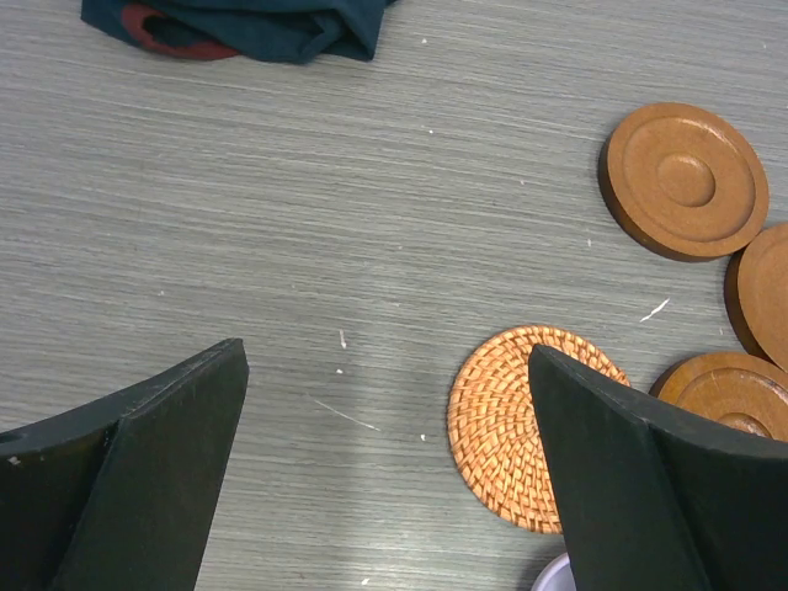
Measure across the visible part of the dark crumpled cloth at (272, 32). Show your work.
Physical size ≈ 17.3 cm
Edges: (104, 32), (378, 32)
Size in the image = 378 − 104 = 274 px
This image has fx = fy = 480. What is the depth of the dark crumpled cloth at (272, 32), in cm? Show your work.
Depth = focal length × physical size / size in the image = 480 × 17.3 / 274 = 30.3 cm
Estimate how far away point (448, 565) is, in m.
0.235
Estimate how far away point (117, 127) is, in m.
0.284
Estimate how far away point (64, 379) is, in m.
0.241
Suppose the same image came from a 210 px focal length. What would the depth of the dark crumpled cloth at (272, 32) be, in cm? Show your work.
Depth = focal length × physical size / size in the image = 210 × 17.3 / 274 = 13.3 cm
